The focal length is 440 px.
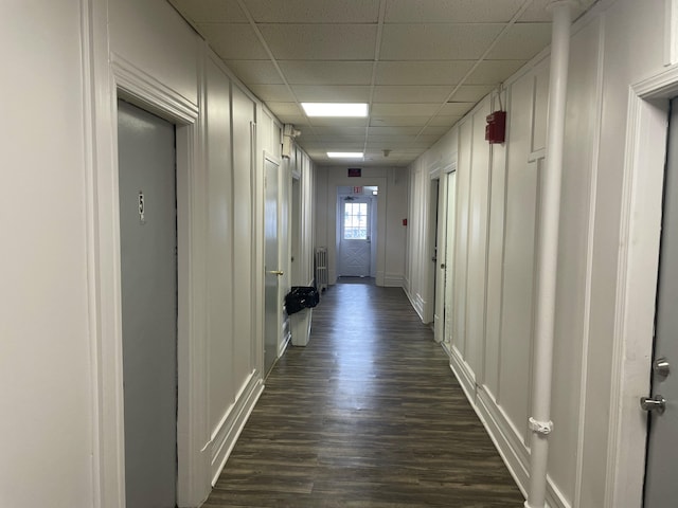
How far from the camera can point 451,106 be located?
3814 millimetres

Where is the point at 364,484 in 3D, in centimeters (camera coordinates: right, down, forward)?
(15, 135, 259)

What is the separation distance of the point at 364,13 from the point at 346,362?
138 inches

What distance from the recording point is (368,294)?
28.2ft

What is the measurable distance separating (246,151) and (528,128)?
1954mm

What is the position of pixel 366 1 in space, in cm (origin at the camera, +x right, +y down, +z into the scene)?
(12, -109, 192)

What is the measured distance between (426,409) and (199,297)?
86.3 inches

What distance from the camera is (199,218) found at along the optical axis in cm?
232

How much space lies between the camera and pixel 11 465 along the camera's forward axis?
105 cm

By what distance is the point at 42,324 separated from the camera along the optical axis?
45.4 inches

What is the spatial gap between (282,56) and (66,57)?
159 cm

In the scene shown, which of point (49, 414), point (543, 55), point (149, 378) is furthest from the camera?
point (543, 55)

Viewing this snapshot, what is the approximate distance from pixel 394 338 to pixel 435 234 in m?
1.71

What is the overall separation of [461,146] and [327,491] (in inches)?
130

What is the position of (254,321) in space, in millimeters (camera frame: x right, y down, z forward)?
(-706, 564, 3703)

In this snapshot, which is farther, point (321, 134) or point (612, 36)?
point (321, 134)

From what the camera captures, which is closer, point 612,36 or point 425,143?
point 612,36

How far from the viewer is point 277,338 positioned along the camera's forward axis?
189 inches

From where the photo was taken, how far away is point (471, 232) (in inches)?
154

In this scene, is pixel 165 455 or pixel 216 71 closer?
pixel 165 455

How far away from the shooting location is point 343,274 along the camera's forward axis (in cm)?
1124

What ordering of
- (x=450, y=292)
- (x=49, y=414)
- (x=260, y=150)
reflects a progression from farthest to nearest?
(x=450, y=292), (x=260, y=150), (x=49, y=414)

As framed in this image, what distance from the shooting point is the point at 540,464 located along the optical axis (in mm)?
2049
